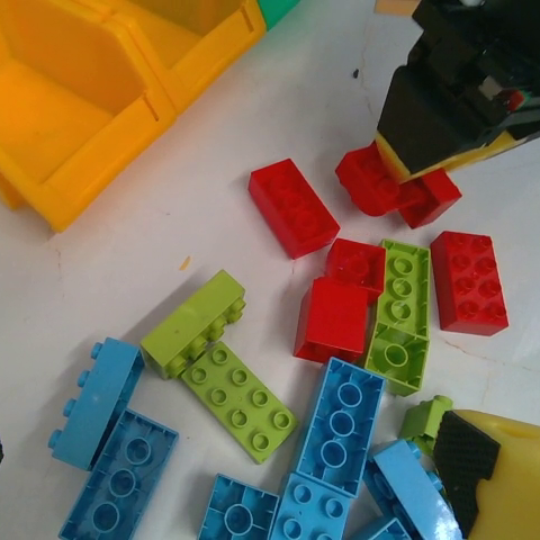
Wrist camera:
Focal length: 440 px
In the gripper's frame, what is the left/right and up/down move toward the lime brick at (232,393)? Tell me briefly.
You'd move 0.5 inches to the right and 3.8 inches down.
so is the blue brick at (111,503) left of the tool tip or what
Yes
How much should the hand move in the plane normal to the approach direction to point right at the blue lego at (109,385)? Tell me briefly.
Shift 2.0 inches to the left and 3.1 inches down.
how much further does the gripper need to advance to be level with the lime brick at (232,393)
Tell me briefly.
4.8 inches along the approach axis.
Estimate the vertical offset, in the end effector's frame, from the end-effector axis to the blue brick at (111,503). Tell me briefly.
Approximately 4.6 inches down.
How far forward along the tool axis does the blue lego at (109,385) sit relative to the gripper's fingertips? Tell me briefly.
4.2 inches from the fingertips.
